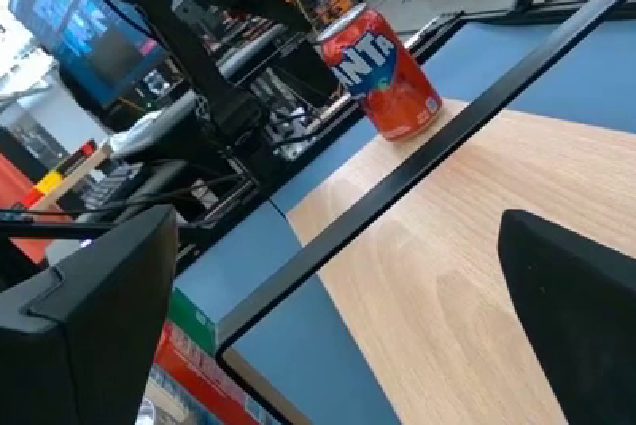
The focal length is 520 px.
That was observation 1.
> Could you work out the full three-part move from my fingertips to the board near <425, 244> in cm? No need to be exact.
Right: 6 centimeters, then down: 11 centimeters, then forward: 17 centimeters.
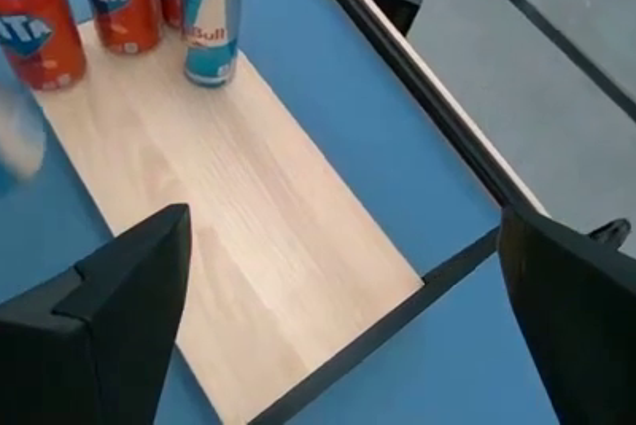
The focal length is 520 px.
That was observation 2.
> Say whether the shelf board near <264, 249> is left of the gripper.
Yes.
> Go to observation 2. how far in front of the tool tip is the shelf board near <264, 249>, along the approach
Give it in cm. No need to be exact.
28 centimeters.
